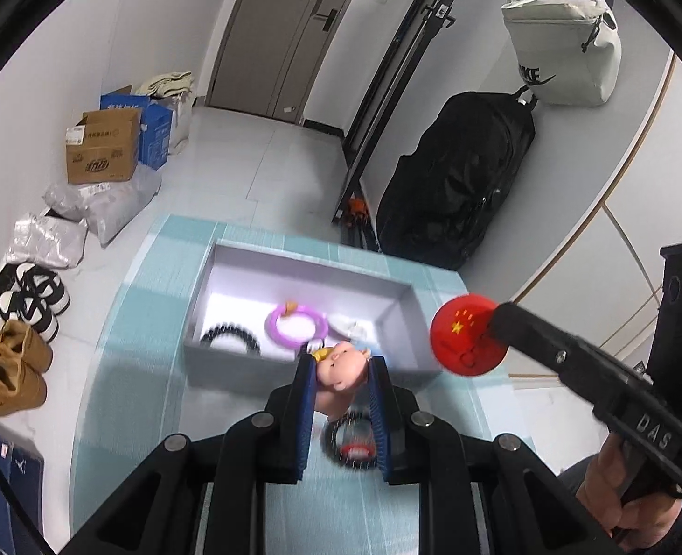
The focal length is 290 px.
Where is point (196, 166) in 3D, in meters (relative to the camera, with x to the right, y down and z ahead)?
(-0.693, -0.548, 1.193)

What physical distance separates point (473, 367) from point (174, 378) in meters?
0.20

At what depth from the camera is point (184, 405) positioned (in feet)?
0.55

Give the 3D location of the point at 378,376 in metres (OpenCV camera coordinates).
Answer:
(0.014, 0.036, 0.100)

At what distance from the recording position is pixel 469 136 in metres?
0.45

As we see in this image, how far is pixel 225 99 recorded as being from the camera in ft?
6.29

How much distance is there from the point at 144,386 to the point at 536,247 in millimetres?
585

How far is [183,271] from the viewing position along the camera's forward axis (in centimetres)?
25.1

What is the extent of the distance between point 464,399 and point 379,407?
23.3 centimetres

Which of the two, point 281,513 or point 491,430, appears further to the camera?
point 491,430

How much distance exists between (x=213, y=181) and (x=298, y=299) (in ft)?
3.71

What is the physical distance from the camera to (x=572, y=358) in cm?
8.9

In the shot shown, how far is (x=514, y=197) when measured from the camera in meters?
0.50

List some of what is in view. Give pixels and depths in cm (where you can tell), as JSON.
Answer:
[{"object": "open grey cardboard box", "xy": [229, 369], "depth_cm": 16.4}, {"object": "black beaded bracelet", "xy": [231, 339]}, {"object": "teal-checked tabletop", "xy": [121, 397], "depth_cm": 14.7}, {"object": "purple plastic bangle", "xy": [296, 327]}]

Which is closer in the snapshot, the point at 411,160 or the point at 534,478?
the point at 534,478

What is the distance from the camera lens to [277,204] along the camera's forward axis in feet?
3.88

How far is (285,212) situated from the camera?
1.16 m

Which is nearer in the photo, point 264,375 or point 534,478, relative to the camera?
point 534,478
